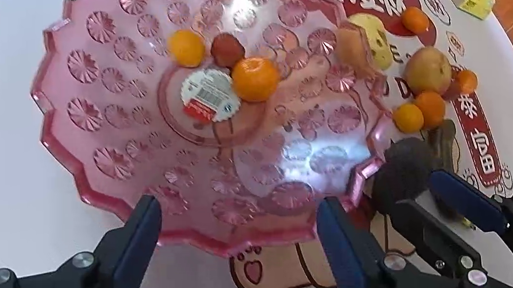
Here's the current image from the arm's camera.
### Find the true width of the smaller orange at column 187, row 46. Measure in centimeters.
3.6 cm

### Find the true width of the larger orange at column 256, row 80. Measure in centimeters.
4.1 cm

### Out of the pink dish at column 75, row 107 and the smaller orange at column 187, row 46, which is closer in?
the pink dish

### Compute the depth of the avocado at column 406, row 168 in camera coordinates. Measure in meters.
0.233 m

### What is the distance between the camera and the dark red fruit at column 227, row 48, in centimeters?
27.5 cm

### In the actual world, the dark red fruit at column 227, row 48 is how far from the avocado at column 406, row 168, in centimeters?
19.8 cm

